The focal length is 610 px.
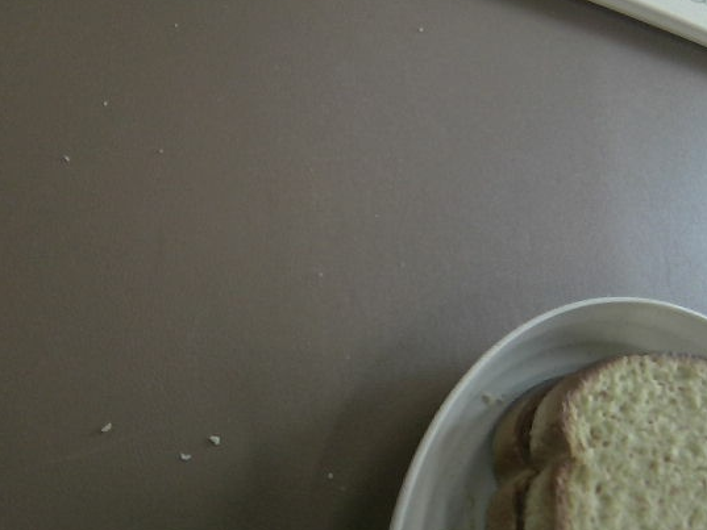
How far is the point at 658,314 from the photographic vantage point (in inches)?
8.43

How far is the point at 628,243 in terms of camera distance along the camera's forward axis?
0.833 ft

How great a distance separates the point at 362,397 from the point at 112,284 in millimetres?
81

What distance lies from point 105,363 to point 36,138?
70mm

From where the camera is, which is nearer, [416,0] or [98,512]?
[98,512]

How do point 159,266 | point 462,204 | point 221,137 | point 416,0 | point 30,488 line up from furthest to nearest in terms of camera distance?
point 416,0, point 462,204, point 221,137, point 159,266, point 30,488

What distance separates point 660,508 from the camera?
0.161m

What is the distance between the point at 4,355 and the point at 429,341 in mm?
125

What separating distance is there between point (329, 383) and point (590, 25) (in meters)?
0.217

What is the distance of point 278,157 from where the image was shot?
208mm

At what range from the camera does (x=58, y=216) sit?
175 millimetres

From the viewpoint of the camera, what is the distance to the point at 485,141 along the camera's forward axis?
0.799 ft

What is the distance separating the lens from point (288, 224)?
0.201 meters

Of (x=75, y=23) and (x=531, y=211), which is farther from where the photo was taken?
(x=531, y=211)

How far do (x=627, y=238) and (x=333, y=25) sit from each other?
5.76 inches

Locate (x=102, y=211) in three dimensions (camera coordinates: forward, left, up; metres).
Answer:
(0.180, 0.074, 0.016)

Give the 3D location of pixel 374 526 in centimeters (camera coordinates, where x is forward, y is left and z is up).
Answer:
(17.8, -0.6, -7.7)

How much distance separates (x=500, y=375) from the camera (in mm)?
199

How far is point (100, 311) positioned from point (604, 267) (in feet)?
0.612

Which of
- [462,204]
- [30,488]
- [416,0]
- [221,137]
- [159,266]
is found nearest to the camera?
[30,488]

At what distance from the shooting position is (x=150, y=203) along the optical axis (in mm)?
186

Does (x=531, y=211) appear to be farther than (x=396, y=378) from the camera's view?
Yes

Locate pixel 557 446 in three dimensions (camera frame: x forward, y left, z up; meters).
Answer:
(0.166, -0.056, -0.050)
